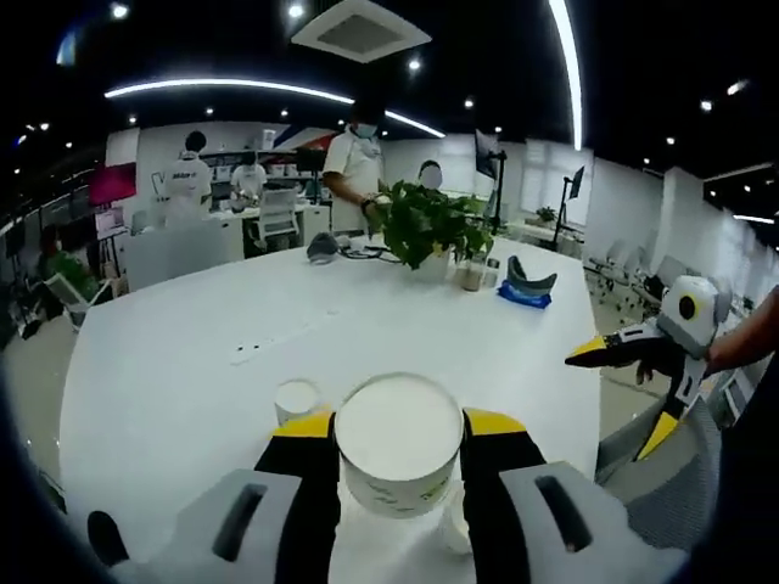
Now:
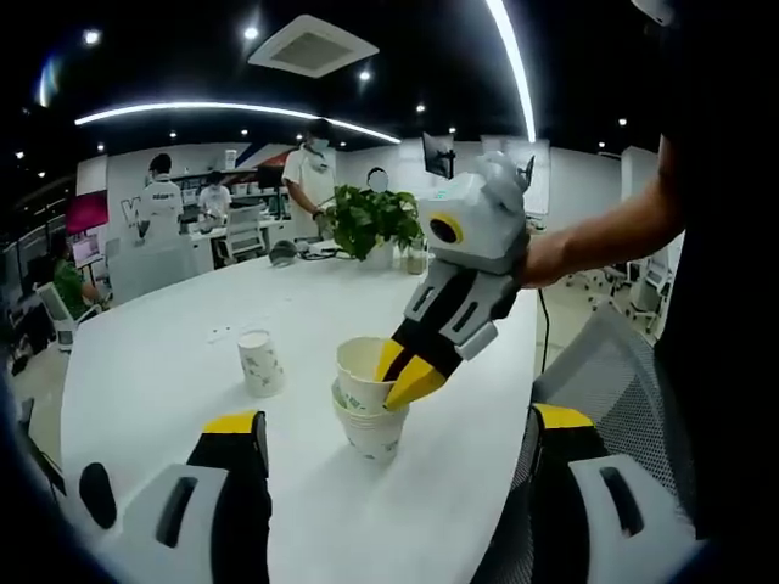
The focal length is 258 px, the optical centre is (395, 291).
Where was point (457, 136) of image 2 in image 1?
[502, 136]
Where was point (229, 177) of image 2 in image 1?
[266, 156]
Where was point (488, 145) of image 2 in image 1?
[533, 148]
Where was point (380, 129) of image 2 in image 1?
[424, 121]
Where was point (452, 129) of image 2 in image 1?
[498, 128]
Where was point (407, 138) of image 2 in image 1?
[451, 132]
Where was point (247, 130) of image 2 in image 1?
[287, 112]
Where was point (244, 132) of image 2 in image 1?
[283, 113]
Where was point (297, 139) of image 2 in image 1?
[339, 124]
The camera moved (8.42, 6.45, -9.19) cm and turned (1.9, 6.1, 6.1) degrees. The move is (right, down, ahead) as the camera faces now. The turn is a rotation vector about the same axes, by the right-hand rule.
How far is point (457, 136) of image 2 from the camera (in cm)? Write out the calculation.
In image 1: (502, 136)
Lens distortion: too large to triangulate
Depth ≈ 529.3 cm
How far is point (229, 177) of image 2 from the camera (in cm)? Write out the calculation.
In image 1: (266, 156)
Lens distortion: too large to triangulate
Depth ≈ 413.0 cm
